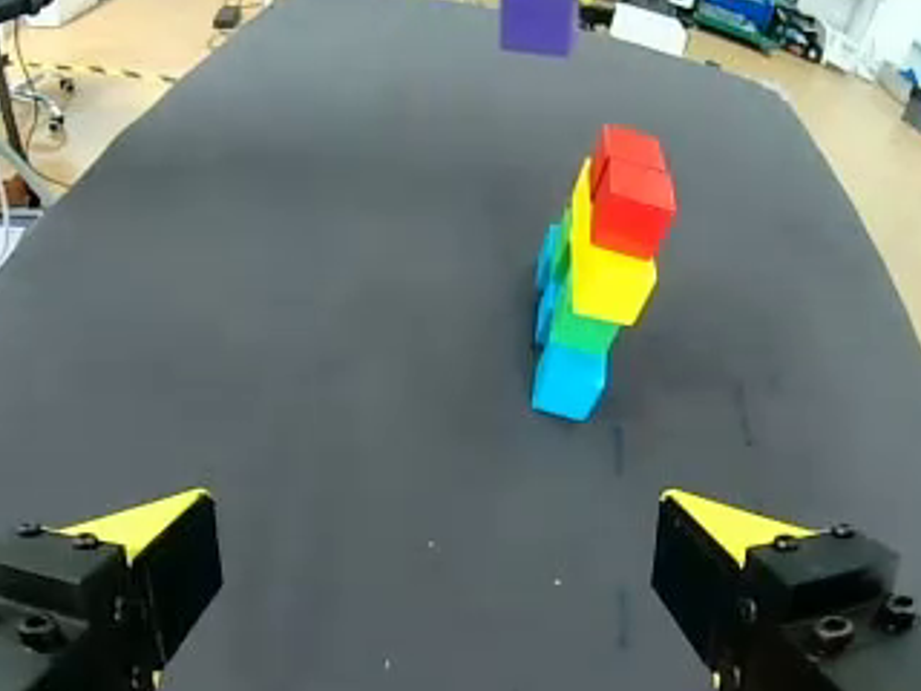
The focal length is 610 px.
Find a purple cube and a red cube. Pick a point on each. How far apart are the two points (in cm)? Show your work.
Purple cube: pixel (539, 18), depth ≈ 23.4 cm
Red cube: pixel (634, 200), depth ≈ 24.8 cm
Offset in the image plane ≈ 8.5 cm
Depth offset = 24.8 − 23.4 = 1.4 cm
Distance = √(offset in the image plane² + depth offset²) = √(8.5² + 1.4²) = 8.6 cm
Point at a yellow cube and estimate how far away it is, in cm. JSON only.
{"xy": [617, 280], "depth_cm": 26.3}
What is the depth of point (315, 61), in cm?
55.1
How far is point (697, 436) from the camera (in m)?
0.311
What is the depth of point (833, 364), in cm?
36.9
